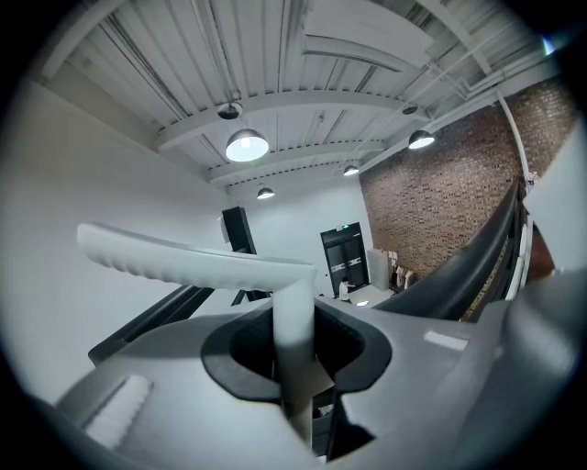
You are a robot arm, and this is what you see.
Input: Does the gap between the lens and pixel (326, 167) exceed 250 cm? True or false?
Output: True.
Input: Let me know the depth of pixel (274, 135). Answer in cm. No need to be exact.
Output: Around 274 cm.
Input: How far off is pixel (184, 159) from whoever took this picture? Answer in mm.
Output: Maybe 2257 mm.
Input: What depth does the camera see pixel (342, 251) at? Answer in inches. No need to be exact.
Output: That's 241 in.
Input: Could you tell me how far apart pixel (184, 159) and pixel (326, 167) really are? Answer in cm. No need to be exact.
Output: ~507 cm
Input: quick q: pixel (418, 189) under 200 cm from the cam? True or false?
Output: False.
